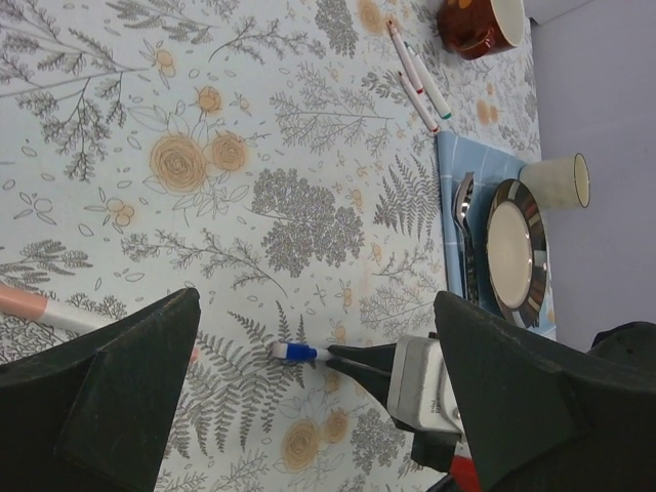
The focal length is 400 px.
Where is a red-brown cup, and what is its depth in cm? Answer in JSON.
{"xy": [477, 28], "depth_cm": 47.1}
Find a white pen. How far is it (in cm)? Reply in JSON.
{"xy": [434, 92], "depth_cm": 49.0}
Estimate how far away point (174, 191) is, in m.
0.268
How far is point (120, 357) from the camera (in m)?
0.092
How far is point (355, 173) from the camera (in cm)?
39.2
